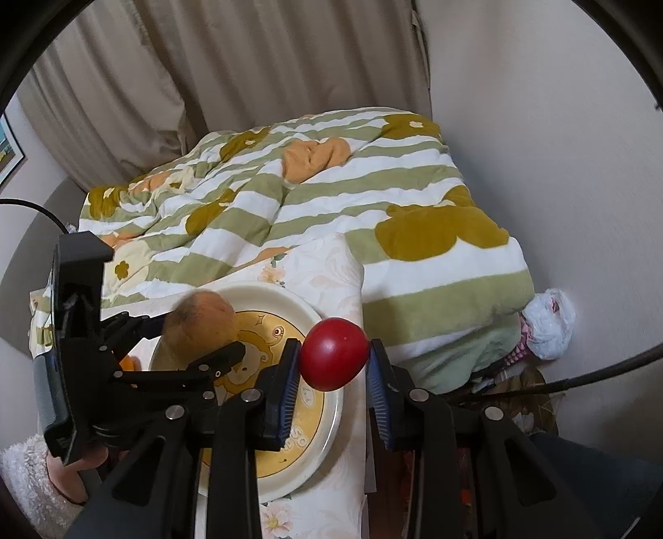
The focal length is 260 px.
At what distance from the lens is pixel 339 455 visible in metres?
0.16

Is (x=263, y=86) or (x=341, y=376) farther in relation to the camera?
(x=263, y=86)

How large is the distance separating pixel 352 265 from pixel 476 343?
12.60 inches

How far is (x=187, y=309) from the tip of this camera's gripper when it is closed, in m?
0.13

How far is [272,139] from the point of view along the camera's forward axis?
2.764ft

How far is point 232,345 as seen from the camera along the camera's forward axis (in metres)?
0.18

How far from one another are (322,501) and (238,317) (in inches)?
7.48

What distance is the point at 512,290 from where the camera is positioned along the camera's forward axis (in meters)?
0.31

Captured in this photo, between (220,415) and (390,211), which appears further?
(390,211)

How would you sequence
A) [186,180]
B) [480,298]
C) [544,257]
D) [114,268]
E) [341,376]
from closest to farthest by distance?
1. [341,376]
2. [480,298]
3. [544,257]
4. [114,268]
5. [186,180]

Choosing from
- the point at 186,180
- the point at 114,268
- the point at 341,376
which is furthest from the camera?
the point at 186,180

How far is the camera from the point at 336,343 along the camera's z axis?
0.11 meters

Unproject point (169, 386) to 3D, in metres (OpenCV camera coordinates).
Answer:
(-0.098, 0.062, 0.122)

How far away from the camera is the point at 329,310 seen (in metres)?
0.23

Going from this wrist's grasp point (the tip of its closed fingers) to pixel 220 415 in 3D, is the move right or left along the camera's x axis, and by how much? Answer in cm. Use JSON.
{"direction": "left", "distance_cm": 3.5}

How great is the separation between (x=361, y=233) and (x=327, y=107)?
38.17 inches

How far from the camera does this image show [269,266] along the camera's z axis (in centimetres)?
28.8

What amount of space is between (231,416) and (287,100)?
4.297 feet

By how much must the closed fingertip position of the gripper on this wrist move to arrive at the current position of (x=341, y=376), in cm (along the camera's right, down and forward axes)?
(0.3, 0.4, -2.1)

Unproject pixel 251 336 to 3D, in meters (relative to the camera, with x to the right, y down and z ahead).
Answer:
(-0.077, 0.051, 0.234)

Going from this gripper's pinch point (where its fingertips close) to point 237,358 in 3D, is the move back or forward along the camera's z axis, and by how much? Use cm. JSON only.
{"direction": "forward", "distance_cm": 5.1}

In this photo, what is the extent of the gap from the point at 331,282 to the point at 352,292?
0.03 metres

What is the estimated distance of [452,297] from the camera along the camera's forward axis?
0.34 metres

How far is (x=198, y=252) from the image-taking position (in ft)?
1.64

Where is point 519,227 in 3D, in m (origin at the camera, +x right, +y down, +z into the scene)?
(0.516, -0.155, 0.551)

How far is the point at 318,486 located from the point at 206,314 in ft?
0.53
